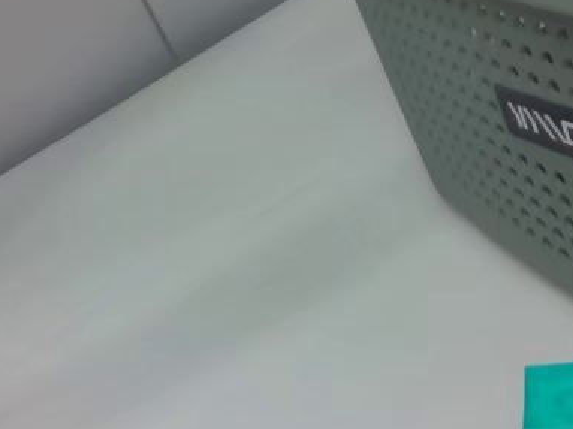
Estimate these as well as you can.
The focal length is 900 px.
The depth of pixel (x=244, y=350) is 440mm.
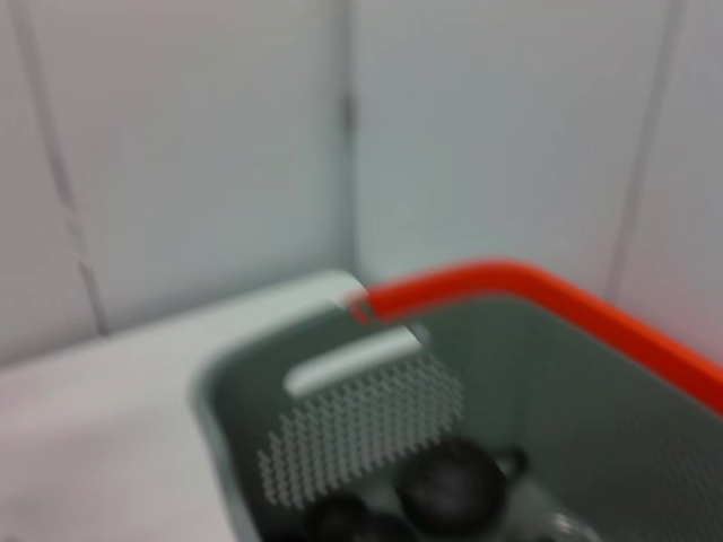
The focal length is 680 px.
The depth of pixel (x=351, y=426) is 502mm.
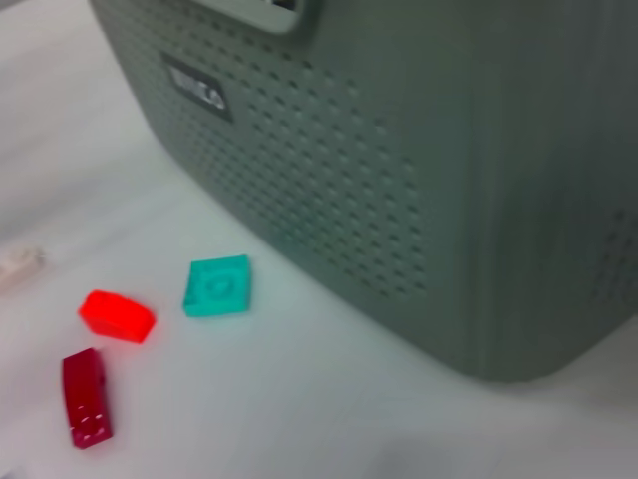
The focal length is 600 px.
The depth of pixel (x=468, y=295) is 200mm.
